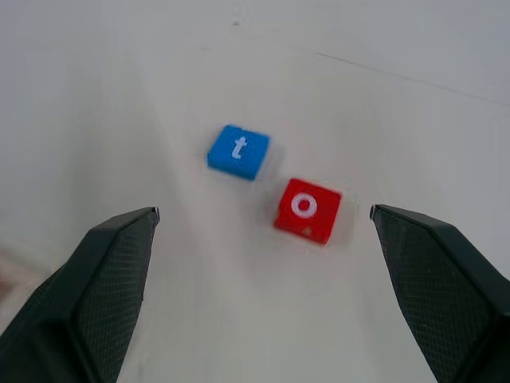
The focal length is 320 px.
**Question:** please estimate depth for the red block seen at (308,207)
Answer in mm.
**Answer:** around 174 mm

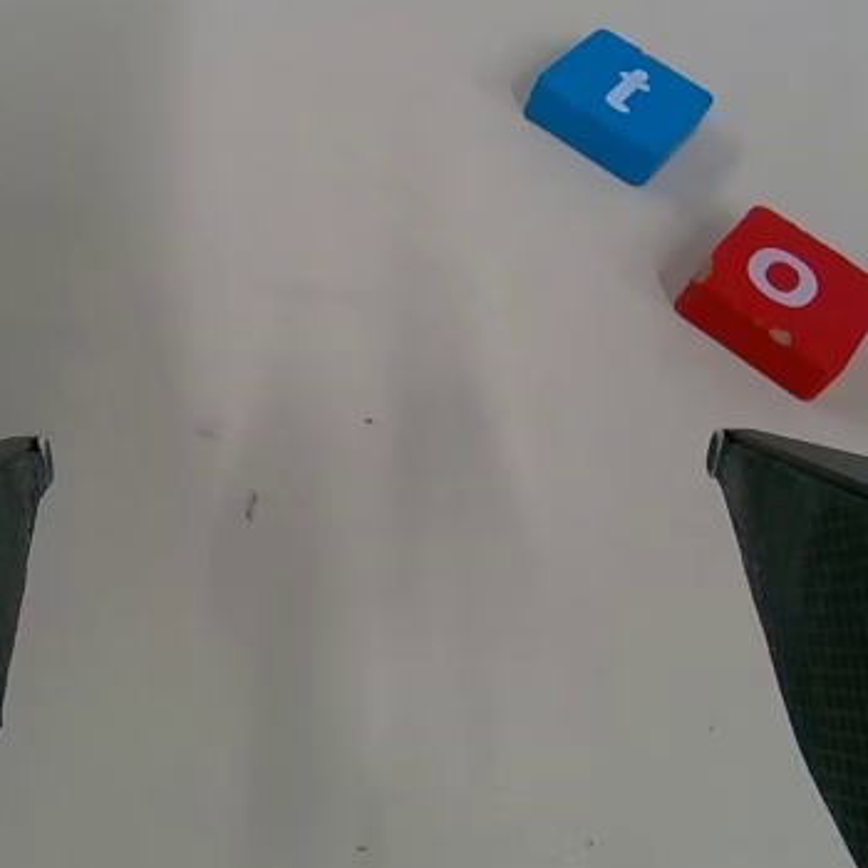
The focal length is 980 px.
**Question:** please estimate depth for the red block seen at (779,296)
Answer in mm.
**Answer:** around 183 mm

